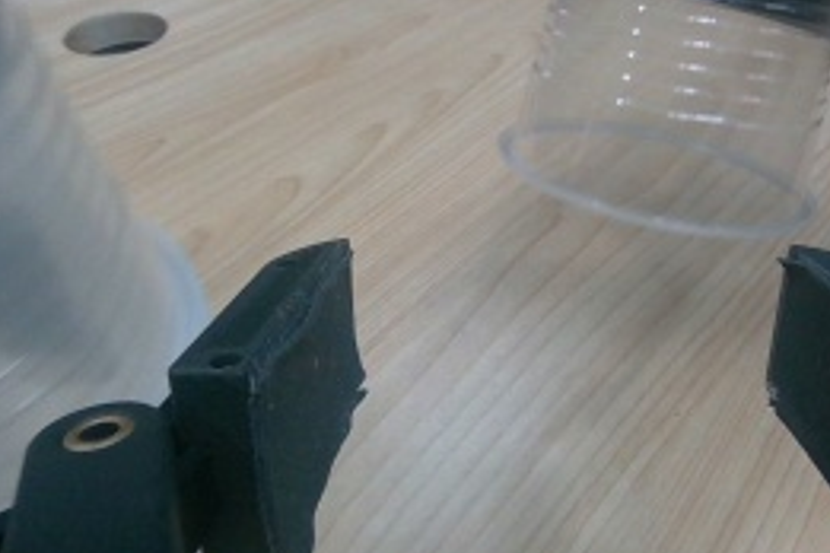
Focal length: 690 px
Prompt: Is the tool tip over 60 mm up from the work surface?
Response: yes

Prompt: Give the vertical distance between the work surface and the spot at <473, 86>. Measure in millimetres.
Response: 0 mm

